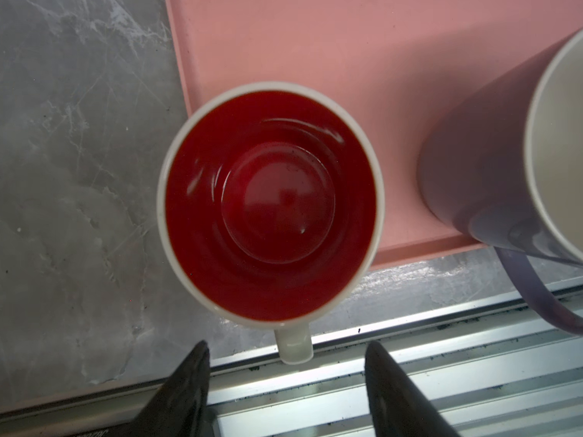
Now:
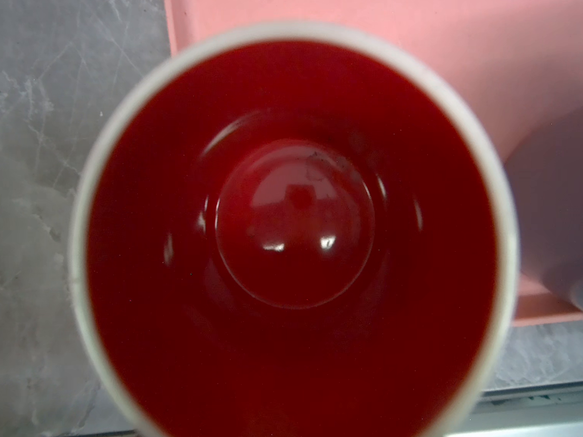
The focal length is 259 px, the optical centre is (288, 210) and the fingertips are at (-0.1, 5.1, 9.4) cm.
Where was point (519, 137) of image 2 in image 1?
[431, 125]
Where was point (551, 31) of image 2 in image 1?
[446, 52]
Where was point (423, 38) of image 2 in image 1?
[360, 62]
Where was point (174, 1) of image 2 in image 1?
[180, 44]
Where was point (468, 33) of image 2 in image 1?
[391, 57]
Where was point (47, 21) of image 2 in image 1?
[81, 61]
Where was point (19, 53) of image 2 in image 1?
[60, 86]
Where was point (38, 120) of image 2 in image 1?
[77, 136]
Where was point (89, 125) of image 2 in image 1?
[117, 137]
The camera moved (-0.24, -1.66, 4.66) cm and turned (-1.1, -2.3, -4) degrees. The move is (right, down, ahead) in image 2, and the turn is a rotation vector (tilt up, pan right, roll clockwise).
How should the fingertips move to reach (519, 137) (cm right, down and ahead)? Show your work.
Match in image 1: (431, 125)
Lens distortion: small
With the camera's turn undone = (431, 125) rotated by (1.1, 2.3, 4) degrees = (452, 128)
Parallax in x = 452 - 519 = -67 px
Pixels from centre = 452 - 288 = 164 px
Depth = (focal length · move right - pixels from centre · move ahead) / parallax = (259 · (-0.24) - 164 · 4.66) / (-67) = (-62.16 - 764.24) / (-67) = -826.4 / (-67) = 12.3 cm
Right of the camera ≈ 11.0 cm
Down from the camera ≈ -3.2 cm
Offset = (right, down, depth) - fingertips = (11.0, -3.2, 12.3) - (-0.1, 5.1, 9.4) = (11.1, -8.3, 2.9) cm
Between the fingers? no
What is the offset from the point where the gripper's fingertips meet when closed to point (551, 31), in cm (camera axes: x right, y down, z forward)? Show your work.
Match in image 1: (446, 52)
Lens distortion: small
With the camera's turn undone = (446, 52) rotated by (1.1, 2.3, 4) degrees = (474, 53)
Parallax in x = 474 - 551 = -77 px
Pixels from centre = 474 - 288 = 186 px
Depth = (focal length · move right - pixels from centre · move ahead) / parallax = (259 · (-0.24) - 186 · 4.66) / (-77) = (-62.16 - 866.76) / (-77) = -928.92 / (-77) = 12.1 cm
Right of the camera ≈ 12.3 cm
Down from the camera ≈ -7.8 cm
Offset = (right, down, depth) - fingertips = (12.3, -7.8, 12.1) - (-0.1, 5.1, 9.4) = (12.4, -12.9, 2.7) cm
Between the fingers? no
